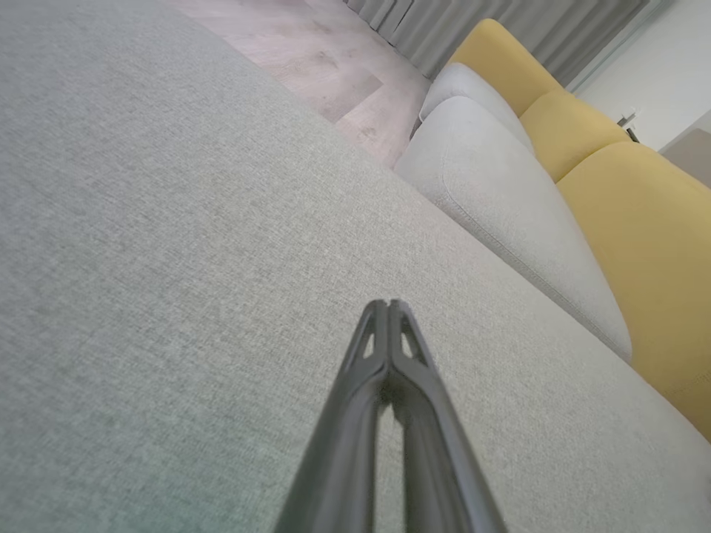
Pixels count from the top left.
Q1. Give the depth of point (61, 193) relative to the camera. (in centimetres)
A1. 14.9

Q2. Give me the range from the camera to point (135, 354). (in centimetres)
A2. 12.5

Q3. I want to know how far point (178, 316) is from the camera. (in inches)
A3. 5.6

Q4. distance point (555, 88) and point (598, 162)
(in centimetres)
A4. 133.8

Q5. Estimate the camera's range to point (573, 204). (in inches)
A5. 50.5

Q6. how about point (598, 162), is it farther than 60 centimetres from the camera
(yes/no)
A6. Yes.

